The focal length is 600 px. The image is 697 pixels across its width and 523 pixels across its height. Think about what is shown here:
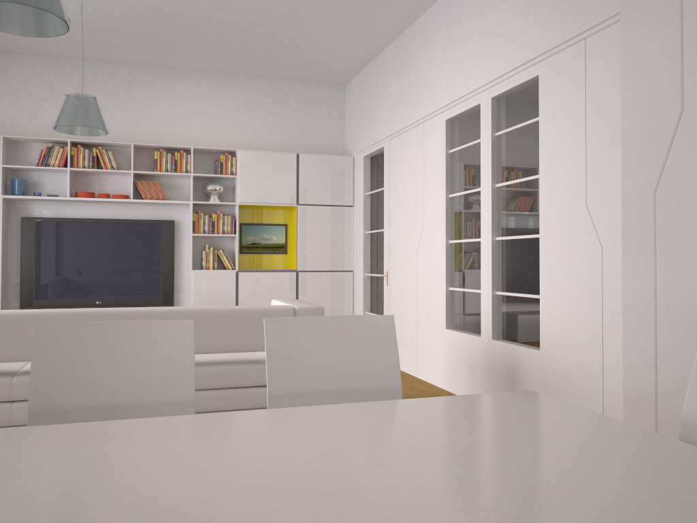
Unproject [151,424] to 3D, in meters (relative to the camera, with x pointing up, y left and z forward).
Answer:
(-0.43, 0.48, 1.47)

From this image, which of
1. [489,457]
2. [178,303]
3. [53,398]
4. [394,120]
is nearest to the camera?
[489,457]

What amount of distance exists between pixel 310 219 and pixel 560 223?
13.7 ft

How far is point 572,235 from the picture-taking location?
3.69 m

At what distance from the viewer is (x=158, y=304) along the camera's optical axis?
7.22 m

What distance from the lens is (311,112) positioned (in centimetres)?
800

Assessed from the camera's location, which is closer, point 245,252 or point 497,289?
point 497,289

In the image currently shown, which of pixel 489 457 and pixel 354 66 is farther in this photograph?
pixel 354 66

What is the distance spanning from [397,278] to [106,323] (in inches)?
181

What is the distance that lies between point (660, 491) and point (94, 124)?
5121mm

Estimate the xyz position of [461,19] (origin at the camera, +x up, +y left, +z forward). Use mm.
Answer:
(1923, -950, 5060)

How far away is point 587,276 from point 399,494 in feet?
9.41

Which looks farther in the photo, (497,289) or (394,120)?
(394,120)

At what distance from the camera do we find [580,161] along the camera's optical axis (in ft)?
11.9

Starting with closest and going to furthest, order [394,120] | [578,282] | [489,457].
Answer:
[489,457] → [578,282] → [394,120]

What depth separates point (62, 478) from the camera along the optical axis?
3.62 ft

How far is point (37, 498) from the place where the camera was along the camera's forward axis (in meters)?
1.01

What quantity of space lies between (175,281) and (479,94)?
4366 mm

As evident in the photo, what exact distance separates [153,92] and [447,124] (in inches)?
155

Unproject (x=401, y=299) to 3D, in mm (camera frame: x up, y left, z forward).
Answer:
(-521, -552, 6231)

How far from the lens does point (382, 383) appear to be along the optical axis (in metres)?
2.10

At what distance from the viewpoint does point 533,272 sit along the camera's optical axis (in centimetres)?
414

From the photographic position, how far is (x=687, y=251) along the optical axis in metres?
2.70
